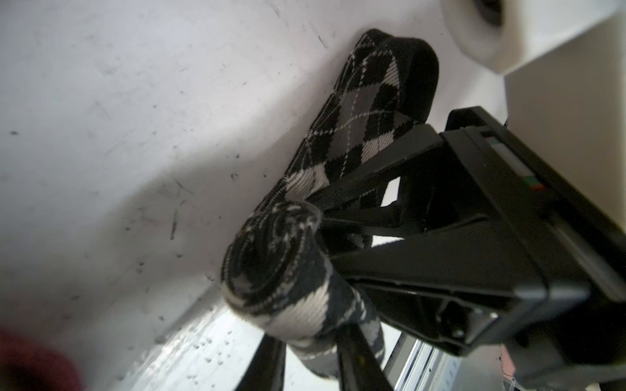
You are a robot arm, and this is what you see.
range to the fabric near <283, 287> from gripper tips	0.04 m
